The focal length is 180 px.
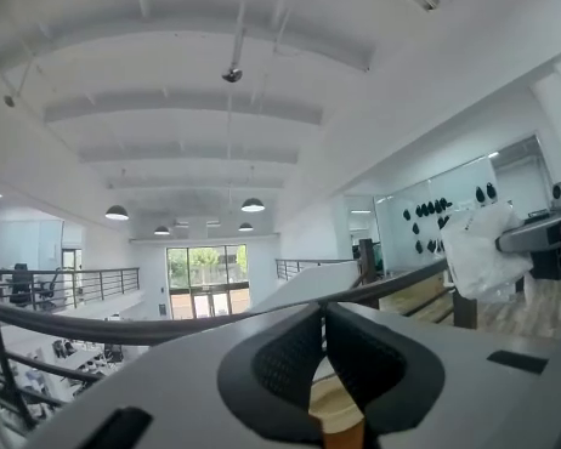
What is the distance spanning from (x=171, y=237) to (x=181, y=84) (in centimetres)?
528.6

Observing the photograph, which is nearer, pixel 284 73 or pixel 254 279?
pixel 284 73

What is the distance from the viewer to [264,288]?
252.94 inches

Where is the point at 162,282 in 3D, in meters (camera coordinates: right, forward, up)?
(-4.384, 6.314, -2.105)

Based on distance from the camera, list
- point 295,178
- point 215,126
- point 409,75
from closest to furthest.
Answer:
point 409,75, point 215,126, point 295,178

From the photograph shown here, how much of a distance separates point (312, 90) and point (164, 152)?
3.323 m

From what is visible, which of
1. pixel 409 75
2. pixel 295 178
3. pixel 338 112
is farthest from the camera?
pixel 295 178

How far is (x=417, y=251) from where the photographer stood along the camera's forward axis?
10.111ft

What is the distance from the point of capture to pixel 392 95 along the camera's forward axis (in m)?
1.494

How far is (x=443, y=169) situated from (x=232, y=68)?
3.411 m

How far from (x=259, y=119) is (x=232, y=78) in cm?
179.1

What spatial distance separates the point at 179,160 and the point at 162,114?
1.436m

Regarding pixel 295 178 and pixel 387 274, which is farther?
pixel 295 178

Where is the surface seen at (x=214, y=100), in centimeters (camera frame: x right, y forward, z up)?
(-116.1, 264.5, 199.6)

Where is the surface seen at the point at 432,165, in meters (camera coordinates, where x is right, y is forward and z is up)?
(2.444, 2.246, 0.963)

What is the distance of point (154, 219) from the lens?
6180mm

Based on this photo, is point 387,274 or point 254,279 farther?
point 254,279

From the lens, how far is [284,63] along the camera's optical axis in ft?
6.531

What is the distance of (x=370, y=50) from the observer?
5.217 feet

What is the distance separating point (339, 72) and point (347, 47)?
0.436 metres

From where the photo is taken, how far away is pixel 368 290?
2.427 feet

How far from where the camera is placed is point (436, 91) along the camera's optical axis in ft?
3.316

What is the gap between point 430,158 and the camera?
2.034 meters
